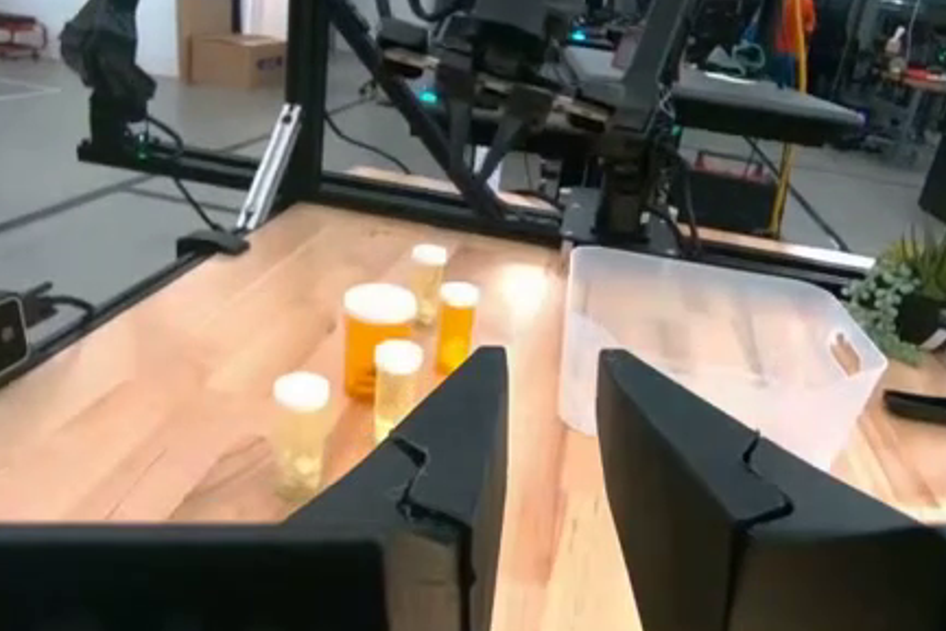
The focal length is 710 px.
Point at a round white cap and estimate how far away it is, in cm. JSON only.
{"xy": [302, 389], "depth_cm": 34.7}
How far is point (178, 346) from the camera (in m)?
0.482
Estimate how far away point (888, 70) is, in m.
4.600
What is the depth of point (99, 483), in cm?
35.3
